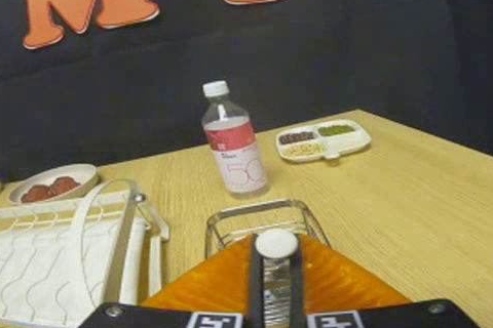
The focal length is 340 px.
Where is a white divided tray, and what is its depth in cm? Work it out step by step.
Pixel: (327, 145)
Endpoints: (278, 150), (366, 132)
Span in the image = sqrt((366 - 278)**2 + (150 - 132)**2) = 90 px
Actual span ~ 16.2 cm
Distance = focal length * actual span / span in the image = 340 * 16.2 / 90 = 61.2 cm
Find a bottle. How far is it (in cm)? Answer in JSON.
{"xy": [227, 124], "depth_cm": 41.4}
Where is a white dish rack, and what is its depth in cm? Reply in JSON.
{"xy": [22, 265], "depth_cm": 30.0}
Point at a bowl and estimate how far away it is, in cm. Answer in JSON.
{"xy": [80, 170], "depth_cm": 62.0}
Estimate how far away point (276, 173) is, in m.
0.511
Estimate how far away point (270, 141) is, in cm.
66.7
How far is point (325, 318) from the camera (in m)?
0.072
